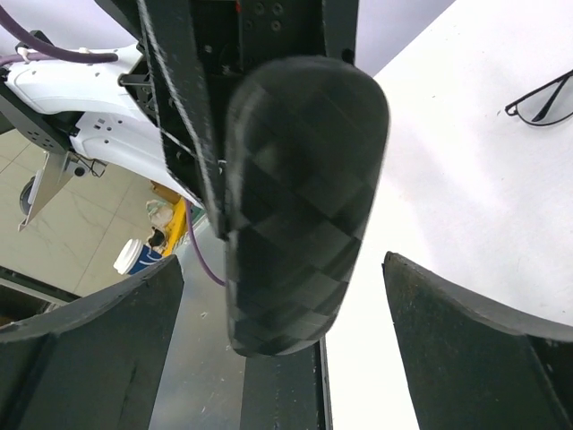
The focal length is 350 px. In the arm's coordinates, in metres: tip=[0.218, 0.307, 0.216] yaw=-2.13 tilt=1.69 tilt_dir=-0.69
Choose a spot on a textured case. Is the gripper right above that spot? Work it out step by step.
Textured case: at (307, 120)
Going straight down, the gripper lands at: (284, 260)
Offset right in the image ≈ 0.051 m
Offset up in the image ≈ 0.003 m
Image right, in the arm's axes = (cos(yaw), sin(yaw)) = (cos(-2.13), sin(-2.13)) = (-0.531, -0.848)
Image up, in the arm's axes = (-sin(yaw), cos(yaw)) = (0.848, -0.531)
Move = offset right × image right + offset up × image up = 0.051 × (-0.531, -0.848) + 0.003 × (0.848, -0.531) = (-0.025, -0.045) m
Target = tip + move = (0.218, 0.307) + (-0.025, -0.045) = (0.193, 0.262) m
Distance to move = √((-0.025)² + (-0.045)²) = 0.051 m
Lined up (within 0.02 m)? 0.051 ≥ 0.02, so no
